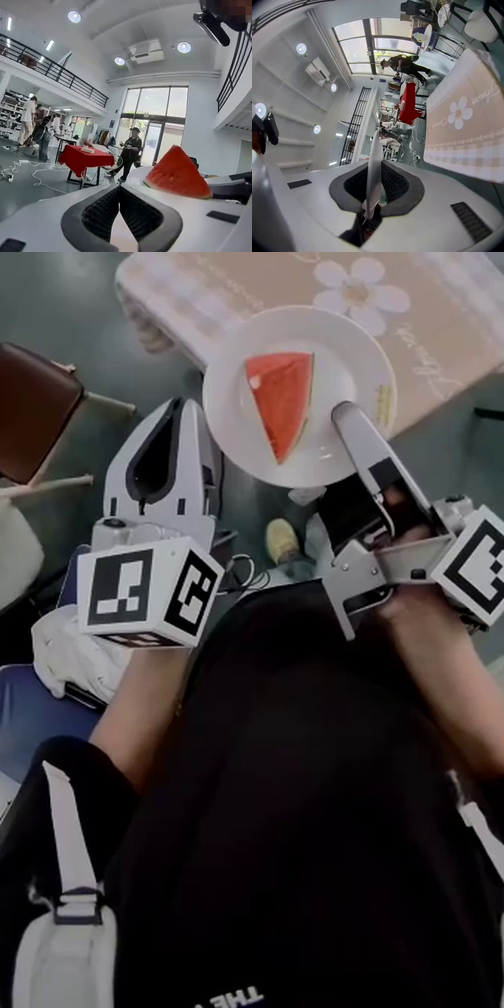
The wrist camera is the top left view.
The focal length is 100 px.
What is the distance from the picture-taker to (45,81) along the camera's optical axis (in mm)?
3128

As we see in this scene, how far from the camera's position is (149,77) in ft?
16.37

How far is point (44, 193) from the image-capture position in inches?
38.78

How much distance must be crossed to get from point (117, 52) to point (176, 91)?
3855 millimetres

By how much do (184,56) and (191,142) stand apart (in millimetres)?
4088

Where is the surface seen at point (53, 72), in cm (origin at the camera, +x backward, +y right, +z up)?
(-369.2, -330.6, 258.2)

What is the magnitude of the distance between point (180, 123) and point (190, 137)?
741 millimetres

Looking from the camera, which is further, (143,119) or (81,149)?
(143,119)

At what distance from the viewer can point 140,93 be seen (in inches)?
222.53

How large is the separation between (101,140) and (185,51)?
5397mm

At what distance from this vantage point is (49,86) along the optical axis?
3.31m

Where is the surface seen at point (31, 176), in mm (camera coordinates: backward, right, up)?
(-1194, -1699, -894)

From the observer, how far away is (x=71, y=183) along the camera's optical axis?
1.56 m

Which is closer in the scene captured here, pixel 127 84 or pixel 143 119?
pixel 143 119

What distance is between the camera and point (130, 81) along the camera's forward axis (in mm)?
5645

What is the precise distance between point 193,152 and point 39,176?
4767 millimetres

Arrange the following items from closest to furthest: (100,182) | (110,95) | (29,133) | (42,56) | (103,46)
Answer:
(100,182), (29,133), (42,56), (103,46), (110,95)

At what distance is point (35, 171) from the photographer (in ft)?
4.63

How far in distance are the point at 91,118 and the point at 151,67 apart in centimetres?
496.1

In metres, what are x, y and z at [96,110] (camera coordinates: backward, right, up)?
(-5.477, -1.686, 0.895)

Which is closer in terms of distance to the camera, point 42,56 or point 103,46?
point 42,56

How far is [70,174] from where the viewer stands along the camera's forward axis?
5.456 feet

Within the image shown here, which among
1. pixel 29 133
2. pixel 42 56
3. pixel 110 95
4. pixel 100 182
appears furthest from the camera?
pixel 110 95
